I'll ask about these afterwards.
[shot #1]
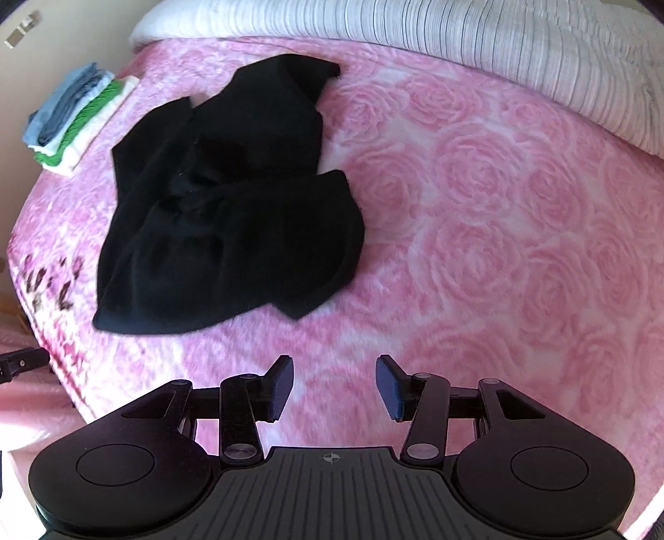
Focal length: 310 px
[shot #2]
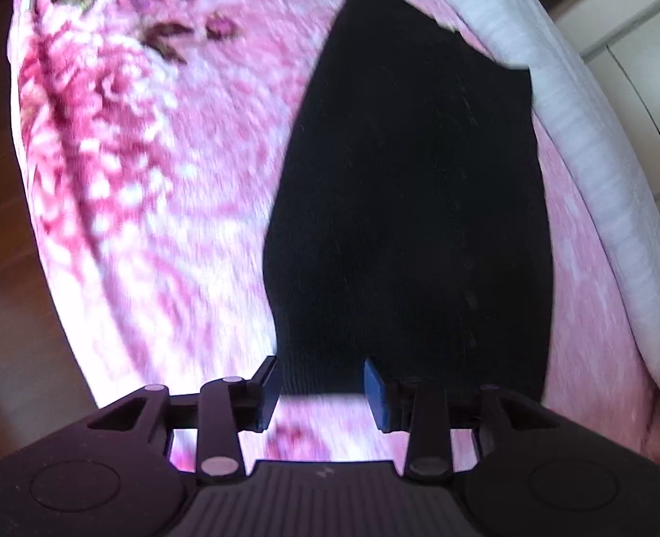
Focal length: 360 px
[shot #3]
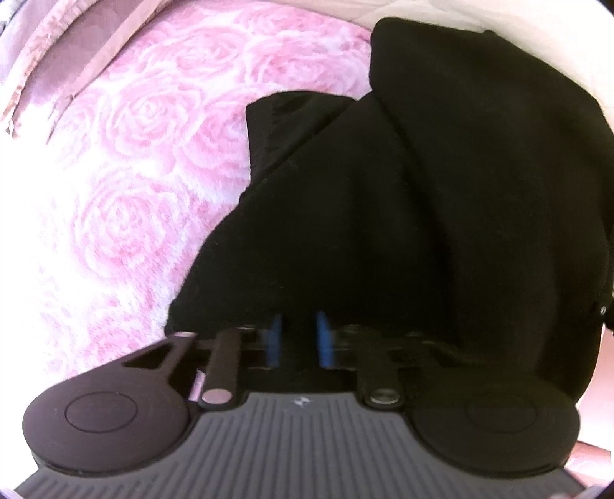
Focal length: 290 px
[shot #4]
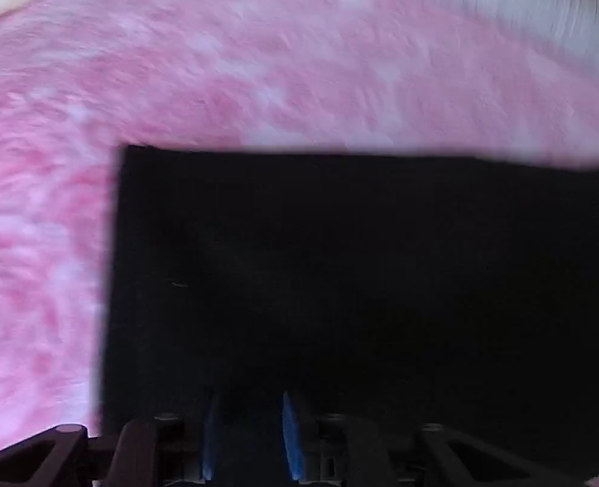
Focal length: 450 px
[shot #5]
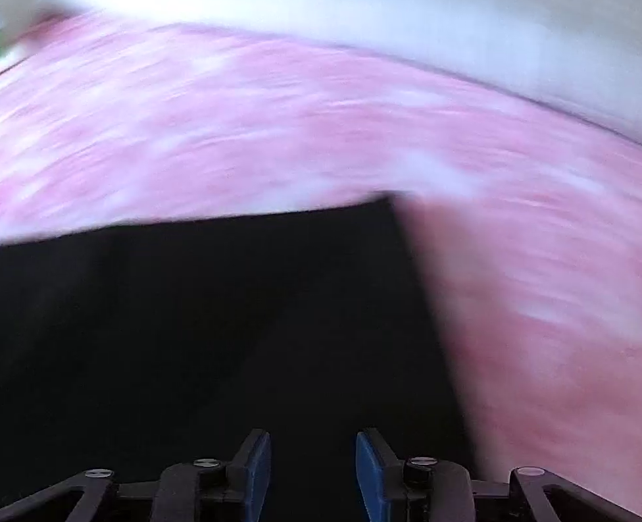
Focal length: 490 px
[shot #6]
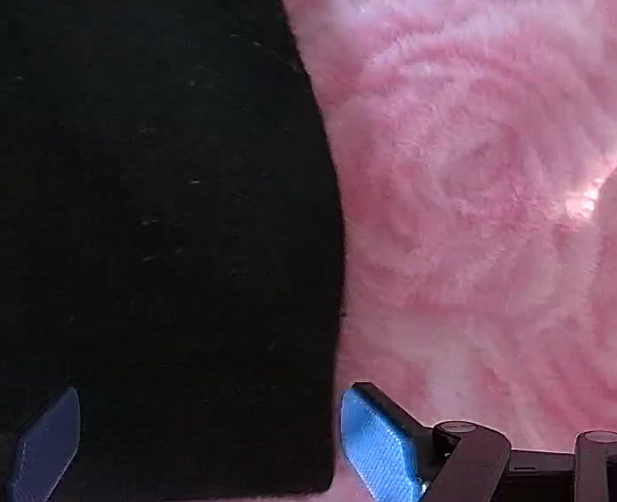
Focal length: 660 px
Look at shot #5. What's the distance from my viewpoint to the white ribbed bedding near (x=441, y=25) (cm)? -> 49.5 centimetres
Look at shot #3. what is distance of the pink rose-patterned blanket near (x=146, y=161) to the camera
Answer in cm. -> 23.9 centimetres
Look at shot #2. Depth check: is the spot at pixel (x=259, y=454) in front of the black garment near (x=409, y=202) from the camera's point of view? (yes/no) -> Yes
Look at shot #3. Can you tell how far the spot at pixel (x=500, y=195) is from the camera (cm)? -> 13.1 centimetres
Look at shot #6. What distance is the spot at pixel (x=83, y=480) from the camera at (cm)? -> 22.6 centimetres
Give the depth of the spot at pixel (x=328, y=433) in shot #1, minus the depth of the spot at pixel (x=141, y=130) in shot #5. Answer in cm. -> -17.4 centimetres
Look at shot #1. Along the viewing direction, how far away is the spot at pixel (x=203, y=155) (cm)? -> 40.8 centimetres
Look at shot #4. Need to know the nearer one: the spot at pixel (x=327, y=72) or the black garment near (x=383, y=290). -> The black garment near (x=383, y=290)
